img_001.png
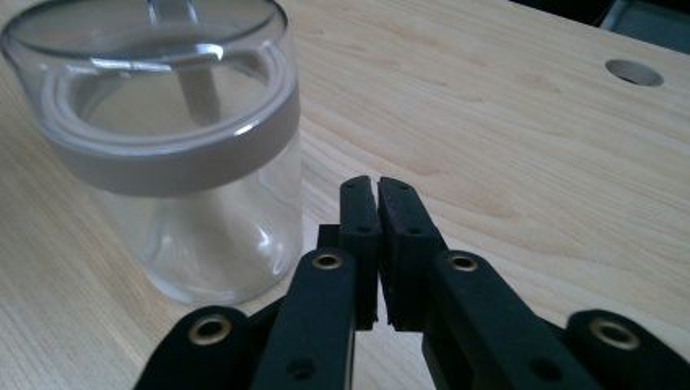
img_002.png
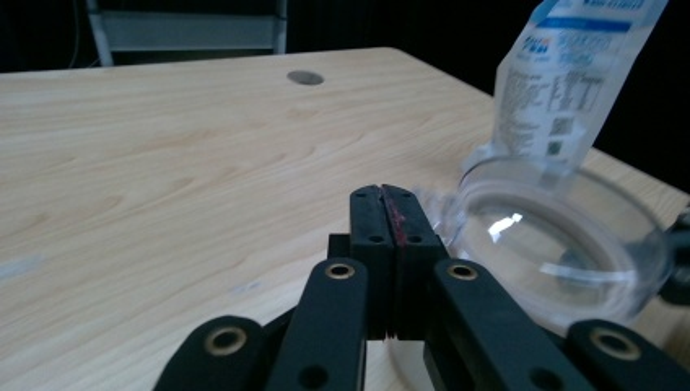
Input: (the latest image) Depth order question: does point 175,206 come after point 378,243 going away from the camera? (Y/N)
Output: Y
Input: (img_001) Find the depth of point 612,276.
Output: It's 18.0 cm away.
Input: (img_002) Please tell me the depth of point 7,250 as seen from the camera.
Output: 20.3 cm or so.
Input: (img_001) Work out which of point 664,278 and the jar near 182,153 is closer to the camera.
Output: The jar near 182,153 is nearer.
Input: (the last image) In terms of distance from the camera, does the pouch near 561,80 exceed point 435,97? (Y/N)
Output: N
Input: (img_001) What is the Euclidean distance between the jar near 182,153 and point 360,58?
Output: 25.4 cm or so.
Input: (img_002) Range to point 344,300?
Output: It's roughly 6.2 cm from the lens.
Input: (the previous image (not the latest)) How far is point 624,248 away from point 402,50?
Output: Estimated: 23.5 cm.
